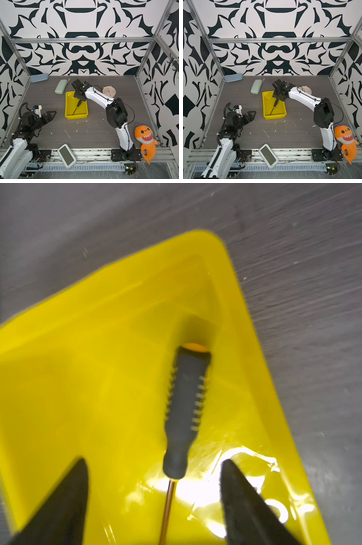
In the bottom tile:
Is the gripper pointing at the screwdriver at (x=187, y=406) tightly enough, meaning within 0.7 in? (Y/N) N
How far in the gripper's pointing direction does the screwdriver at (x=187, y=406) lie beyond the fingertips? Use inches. 2.1
